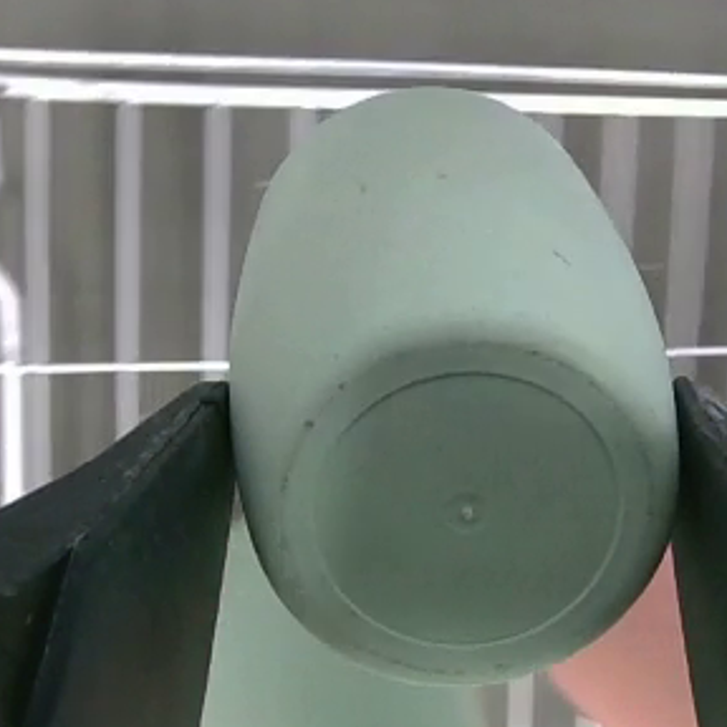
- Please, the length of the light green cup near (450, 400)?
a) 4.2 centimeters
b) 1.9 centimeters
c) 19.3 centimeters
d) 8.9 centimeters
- d
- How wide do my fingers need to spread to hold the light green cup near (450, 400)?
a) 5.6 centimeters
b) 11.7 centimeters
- a
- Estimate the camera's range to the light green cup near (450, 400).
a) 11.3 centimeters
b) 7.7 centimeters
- a
